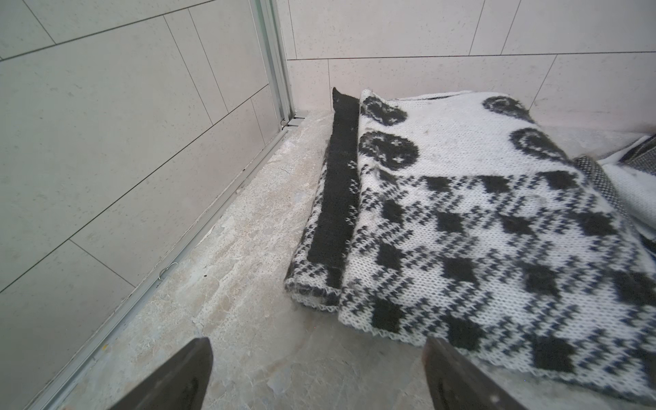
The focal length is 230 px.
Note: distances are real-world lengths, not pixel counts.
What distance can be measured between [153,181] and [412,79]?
0.396 m

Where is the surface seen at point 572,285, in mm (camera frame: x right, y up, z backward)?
(147, -41, -134)

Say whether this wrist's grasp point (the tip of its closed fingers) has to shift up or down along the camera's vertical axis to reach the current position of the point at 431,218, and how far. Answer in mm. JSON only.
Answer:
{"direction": "up", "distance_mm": 45}

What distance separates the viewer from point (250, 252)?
0.746 feet

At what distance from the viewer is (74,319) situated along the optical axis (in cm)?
21.8

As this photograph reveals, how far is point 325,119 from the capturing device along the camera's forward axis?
0.389m

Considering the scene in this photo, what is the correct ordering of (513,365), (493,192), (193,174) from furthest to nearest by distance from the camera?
1. (193,174)
2. (493,192)
3. (513,365)

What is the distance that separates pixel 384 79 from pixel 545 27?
20.2 cm

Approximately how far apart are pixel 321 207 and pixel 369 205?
1.80 inches

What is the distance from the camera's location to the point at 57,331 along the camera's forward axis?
0.209 metres

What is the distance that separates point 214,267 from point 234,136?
0.667ft

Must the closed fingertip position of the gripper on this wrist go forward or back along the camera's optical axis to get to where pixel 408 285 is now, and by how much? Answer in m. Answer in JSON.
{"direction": "forward", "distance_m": 0.052}

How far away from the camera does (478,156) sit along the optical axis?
20.7 cm

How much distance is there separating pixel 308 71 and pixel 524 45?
321 mm

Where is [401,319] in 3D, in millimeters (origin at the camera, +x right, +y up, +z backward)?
(49, -63, -140)

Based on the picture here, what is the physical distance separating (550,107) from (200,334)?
49.0 cm

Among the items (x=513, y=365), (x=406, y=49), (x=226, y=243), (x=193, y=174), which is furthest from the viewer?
(x=406, y=49)

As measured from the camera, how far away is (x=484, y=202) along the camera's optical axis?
0.176 meters

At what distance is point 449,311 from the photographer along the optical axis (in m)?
0.136

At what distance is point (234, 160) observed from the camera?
0.352m

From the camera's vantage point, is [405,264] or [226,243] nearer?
[405,264]

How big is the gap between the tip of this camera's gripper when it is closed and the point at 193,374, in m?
0.047

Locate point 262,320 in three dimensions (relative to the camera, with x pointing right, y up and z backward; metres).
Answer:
(-0.047, -0.081, -0.181)

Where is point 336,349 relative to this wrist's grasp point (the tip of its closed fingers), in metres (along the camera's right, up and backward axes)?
(0.010, -0.041, -0.065)

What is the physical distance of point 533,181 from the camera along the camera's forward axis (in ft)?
0.588

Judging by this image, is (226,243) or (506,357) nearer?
(506,357)

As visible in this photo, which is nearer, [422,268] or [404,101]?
[422,268]
